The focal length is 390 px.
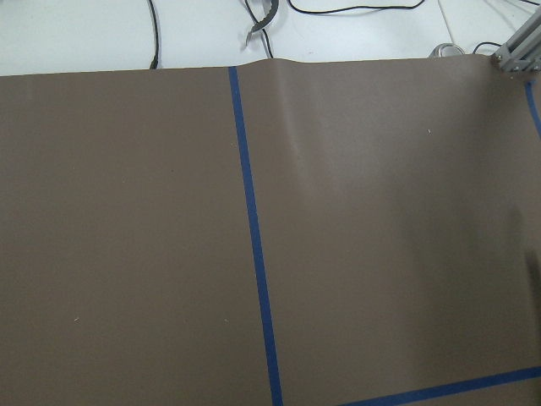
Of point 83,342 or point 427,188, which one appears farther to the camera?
point 427,188

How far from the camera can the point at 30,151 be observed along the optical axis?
16.74 inches

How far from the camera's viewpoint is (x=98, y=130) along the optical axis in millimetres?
443

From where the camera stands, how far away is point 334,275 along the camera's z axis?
16.69 inches

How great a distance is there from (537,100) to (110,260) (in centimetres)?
58.1

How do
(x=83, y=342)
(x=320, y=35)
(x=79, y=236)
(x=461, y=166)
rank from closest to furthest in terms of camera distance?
(x=83, y=342), (x=79, y=236), (x=461, y=166), (x=320, y=35)

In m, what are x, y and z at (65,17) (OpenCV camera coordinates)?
(-0.319, -0.291, 0.607)

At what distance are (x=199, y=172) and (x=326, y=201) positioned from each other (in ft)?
0.49

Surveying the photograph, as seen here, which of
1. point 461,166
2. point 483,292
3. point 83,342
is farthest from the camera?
point 461,166

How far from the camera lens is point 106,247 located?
0.40 m

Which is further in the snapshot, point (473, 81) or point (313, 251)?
point (473, 81)

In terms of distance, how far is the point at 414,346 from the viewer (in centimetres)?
41.0

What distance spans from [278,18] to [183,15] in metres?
0.16

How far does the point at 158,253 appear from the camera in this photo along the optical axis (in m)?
0.41

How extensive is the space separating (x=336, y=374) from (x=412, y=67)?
398mm

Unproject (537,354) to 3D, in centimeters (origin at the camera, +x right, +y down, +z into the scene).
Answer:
(29.0, 16.3, 42.4)

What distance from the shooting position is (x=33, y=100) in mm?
444

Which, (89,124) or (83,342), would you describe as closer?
(83,342)

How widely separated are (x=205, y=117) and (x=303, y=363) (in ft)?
0.96

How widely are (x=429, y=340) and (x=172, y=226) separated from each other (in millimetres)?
299

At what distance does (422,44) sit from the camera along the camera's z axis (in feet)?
2.24

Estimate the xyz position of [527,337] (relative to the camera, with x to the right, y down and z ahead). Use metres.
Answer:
(0.283, 0.145, 0.429)

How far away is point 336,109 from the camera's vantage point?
0.49 meters
